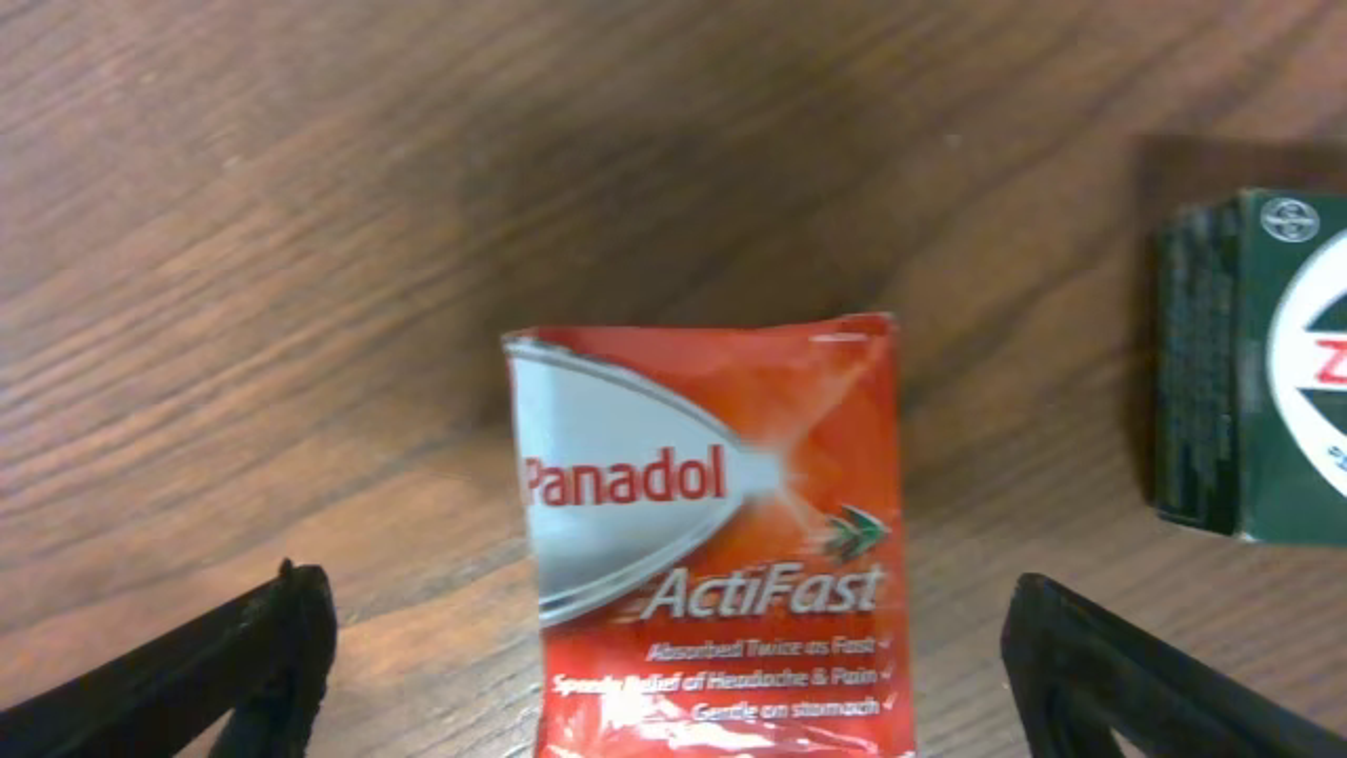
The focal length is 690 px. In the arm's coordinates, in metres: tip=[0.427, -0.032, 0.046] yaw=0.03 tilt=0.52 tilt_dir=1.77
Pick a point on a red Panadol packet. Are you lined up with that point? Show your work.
Red Panadol packet: at (708, 434)
Where the gripper would land: (677, 595)
Gap right in the picture: about 0.005 m
Gap up in the picture: about 0.027 m
Picture right, in the arm's axes = (cos(yaw), sin(yaw)) = (cos(0.03), sin(0.03)) = (1.000, 0.030)
Picture up, in the arm's axes = (-sin(yaw), cos(yaw)) = (-0.030, 1.000)
Move = gap right * picture right + gap up * picture up = 0.005 * (1.000, 0.030) + 0.027 * (-0.030, 1.000) = (0.004, 0.027) m
Target = tip + move = (0.427, -0.032) + (0.004, 0.027) = (0.431, -0.005) m
Distance to move = sqrt(0.004^2 + 0.027^2) = 0.027 m
Lined up (within 0.02 m)? 0.027 >= 0.02, so no
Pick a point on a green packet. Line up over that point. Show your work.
Green packet: at (1251, 401)
Where the gripper would land: (677, 595)
Gap right in the picture: about 0.099 m
Gap up in the picture: about 0.033 m
Picture right, in the arm's axes = (cos(yaw), sin(yaw)) = (cos(0.03), sin(0.03)) = (1.000, 0.030)
Picture up, in the arm's axes = (-sin(yaw), cos(yaw)) = (-0.030, 1.000)
Move = gap right * picture right + gap up * picture up = 0.099 * (1.000, 0.030) + 0.033 * (-0.030, 1.000) = (0.098, 0.036) m
Target = tip + move = (0.427, -0.032) + (0.098, 0.036) = (0.525, 0.004) m
Distance to move = sqrt(0.098^2 + 0.036^2) = 0.104 m
Lined up to begin with (within 0.02 m)? 0.104 >= 0.02, so no
